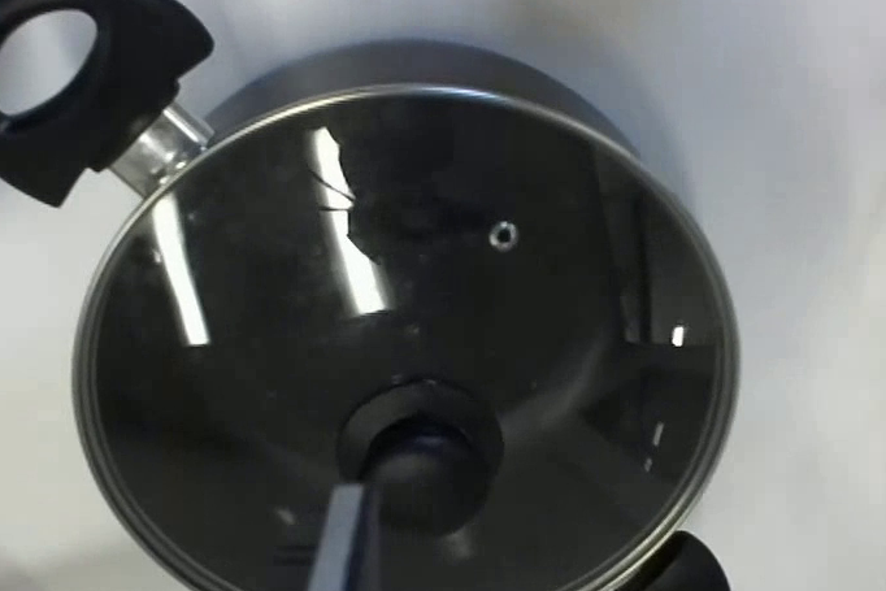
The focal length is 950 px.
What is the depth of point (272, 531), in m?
0.396
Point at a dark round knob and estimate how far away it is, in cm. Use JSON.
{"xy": [428, 466], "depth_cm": 31.5}
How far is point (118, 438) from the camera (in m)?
0.366
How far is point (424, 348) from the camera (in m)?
0.342
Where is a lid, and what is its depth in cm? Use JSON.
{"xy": [409, 308], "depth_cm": 33.4}
